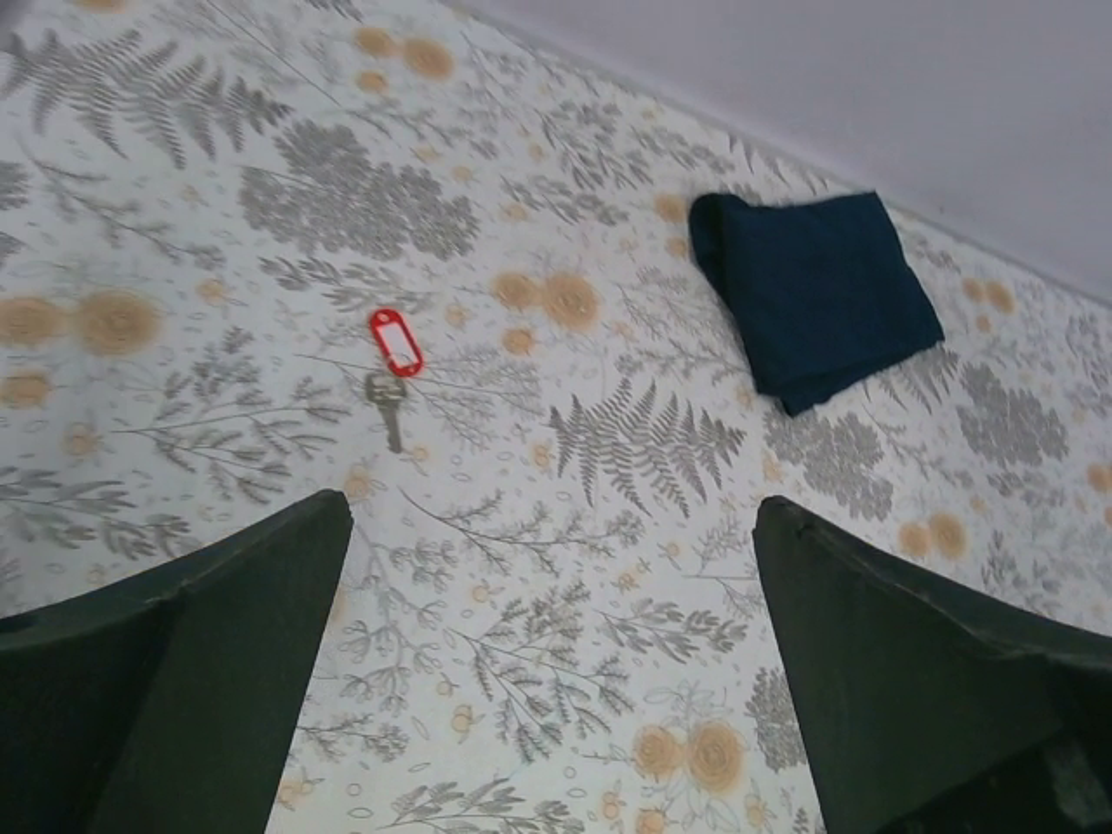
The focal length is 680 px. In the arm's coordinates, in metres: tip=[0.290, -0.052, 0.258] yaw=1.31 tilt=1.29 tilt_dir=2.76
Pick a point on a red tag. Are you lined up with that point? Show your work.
Red tag: pixel (391, 334)
Going straight down, the gripper lands at: (373, 622)
Error right in the picture ≈ -0.006 m (measured parallel to the ground, though from here the point appears right of the landing spot)
Error up in the picture ≈ 0.172 m
Picture right, in the arm's axes = (cos(yaw), sin(yaw)) = (cos(1.31), sin(1.31)) = (0.258, 0.966)
Picture up, in the arm's axes = (-sin(yaw), cos(yaw)) = (-0.966, 0.258)
Move = error right × picture right + error up × picture up = -0.006 × (0.258, 0.966) + 0.172 × (-0.966, 0.258) = (-0.168, 0.039) m
Target = tip + move = (0.290, -0.052) + (-0.168, 0.039) = (0.122, -0.013) m
Length of the move = √((-0.168)² + 0.039²) = 0.172 m
Lined up (within 0.02 m)? 0.172 ≥ 0.02, so no
